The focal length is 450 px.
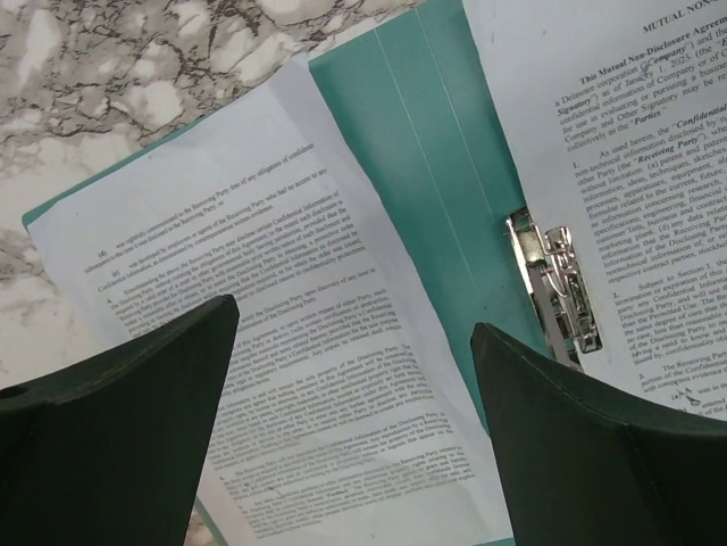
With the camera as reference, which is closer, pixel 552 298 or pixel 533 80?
pixel 533 80

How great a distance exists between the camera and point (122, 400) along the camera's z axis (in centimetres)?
8.7

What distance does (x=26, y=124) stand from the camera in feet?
0.81

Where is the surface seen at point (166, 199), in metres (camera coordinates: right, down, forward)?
(-0.109, -0.043, 0.241)

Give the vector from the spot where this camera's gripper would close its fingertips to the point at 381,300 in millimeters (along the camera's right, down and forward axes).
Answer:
(14, -7, 93)

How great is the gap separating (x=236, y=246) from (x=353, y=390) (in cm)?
10.7

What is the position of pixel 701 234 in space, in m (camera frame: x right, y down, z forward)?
(0.158, -0.021, 0.208)

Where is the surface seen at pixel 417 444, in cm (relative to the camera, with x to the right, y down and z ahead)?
(3.1, 10.0, 26.7)

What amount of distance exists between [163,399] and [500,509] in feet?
0.79

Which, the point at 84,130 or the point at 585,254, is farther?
the point at 84,130

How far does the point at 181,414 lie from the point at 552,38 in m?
0.21

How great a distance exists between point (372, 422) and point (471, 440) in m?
0.06

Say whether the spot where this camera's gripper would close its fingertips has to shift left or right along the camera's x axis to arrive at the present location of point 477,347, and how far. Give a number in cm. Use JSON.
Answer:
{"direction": "right", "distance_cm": 4.2}

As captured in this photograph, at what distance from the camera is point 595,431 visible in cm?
6.9

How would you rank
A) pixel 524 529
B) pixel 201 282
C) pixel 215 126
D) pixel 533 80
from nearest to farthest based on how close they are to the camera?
pixel 524 529 → pixel 533 80 → pixel 215 126 → pixel 201 282

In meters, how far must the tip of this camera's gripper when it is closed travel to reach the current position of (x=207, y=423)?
0.05

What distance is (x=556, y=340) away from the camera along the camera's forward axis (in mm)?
231

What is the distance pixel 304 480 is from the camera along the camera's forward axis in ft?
0.94

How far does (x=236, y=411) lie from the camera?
11.00 inches

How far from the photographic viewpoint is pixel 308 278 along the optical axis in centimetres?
24.6

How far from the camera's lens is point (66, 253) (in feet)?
0.85

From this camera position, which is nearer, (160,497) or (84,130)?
(160,497)

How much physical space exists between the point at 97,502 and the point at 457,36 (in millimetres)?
215

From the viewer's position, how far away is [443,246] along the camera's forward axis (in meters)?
0.23

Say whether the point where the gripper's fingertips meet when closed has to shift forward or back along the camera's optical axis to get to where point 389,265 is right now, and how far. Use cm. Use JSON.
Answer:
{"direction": "forward", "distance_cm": 8.8}

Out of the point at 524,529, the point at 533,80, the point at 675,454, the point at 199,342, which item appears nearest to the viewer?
the point at 675,454

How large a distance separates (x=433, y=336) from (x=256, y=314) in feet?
0.33
